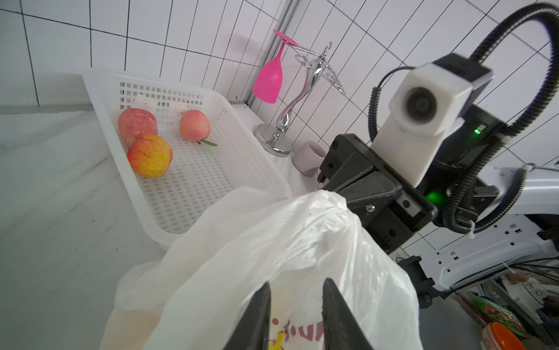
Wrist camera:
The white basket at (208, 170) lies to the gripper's left.
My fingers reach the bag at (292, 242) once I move 0.1 cm right, 1.4 cm up and 1.3 cm forward.
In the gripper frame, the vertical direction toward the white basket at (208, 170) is down.
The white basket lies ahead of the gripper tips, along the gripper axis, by 35.8 cm.
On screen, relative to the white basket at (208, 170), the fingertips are lower.
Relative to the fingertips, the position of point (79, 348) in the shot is lower.
